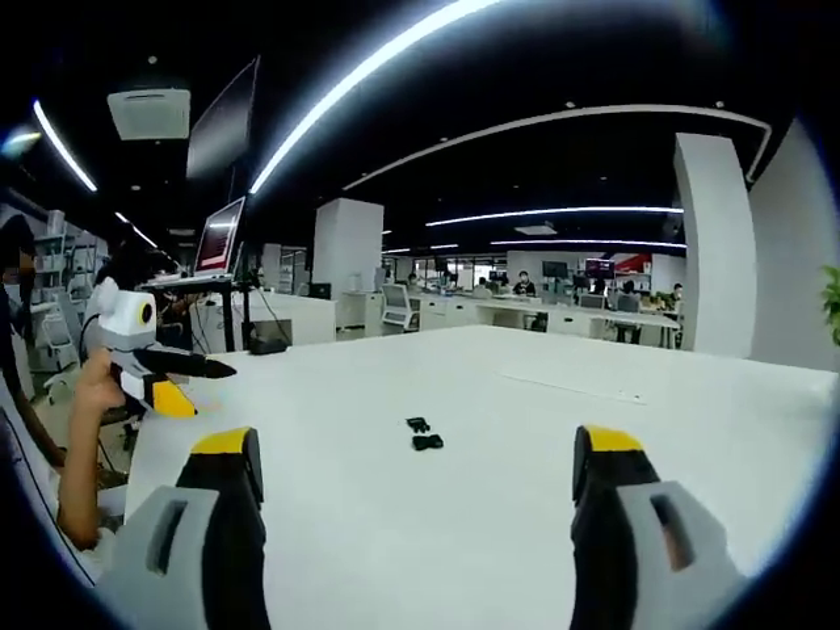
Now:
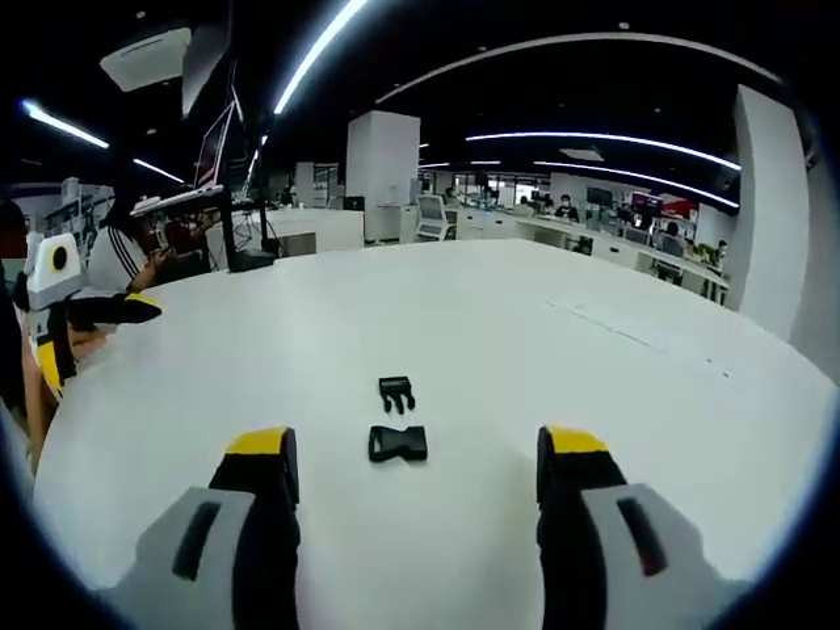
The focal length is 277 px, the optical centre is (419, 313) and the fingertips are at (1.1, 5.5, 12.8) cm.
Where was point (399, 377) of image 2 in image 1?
[417, 418]
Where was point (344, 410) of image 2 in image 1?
[381, 450]
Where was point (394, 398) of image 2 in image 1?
[419, 433]
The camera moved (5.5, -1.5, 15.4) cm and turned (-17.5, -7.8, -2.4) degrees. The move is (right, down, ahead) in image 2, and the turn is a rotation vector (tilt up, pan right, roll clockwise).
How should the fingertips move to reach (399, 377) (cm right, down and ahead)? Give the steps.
Match in image 1: (417, 418)
Lens distortion: small
Corrected for the turn = (417, 418) rotated by (17.5, 7.8, 2.4) degrees = (452, 330)
Shift in x = 452 - 399 = 53 px
Pixels from centre = 452 - 419 = 33 px
Depth = (focal length · move right - pixels from centre · move ahead) / shift = (277 · 5.5 - 33 · 15.4) / 53 = (1523.5 - 508.2) / 53 = 1015.3 / 53 = 19.2 cm
Right of the camera = (x - centre x) · depth / focal length = (399 - 419) · 19.2 / 277 = -1.4 cm
Down from the camera = (y - centre y) · depth / focal length = (377 - 313) · 19.2 / 277 = 4.4 cm
Offset = (right, down, depth) - fingertips = (-1.4, 4.4, 19.2) - (1.1, 5.5, 12.8) = (-2.5, -1.1, 6.4) cm
Would closing now pinch that exact spot? no
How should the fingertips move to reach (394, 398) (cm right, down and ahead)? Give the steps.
Match in image 1: (419, 433)
Lens distortion: small
Corrected for the turn = (419, 433) rotated by (17.5, 7.8, 2.4) degrees = (453, 343)
Shift in x = 453 - 394 = 59 px
Pixels from centre = 453 - 419 = 34 px
Depth = (focal length · move right - pixels from centre · move ahead) / shift = (277 · 5.5 - 34 · 15.4) / 59 = (1523.5 - 523.6) / 59 = 999.9 / 59 = 16.9 cm
Right of the camera ≈ -1.6 cm
Down from the camera ≈ 5.4 cm
Offset = (right, down, depth) - fingertips = (-1.6, 5.4, 16.9) - (1.1, 5.5, 12.8) = (-2.7, -0.1, 4.1) cm
Would closing now pinch that exact spot? no
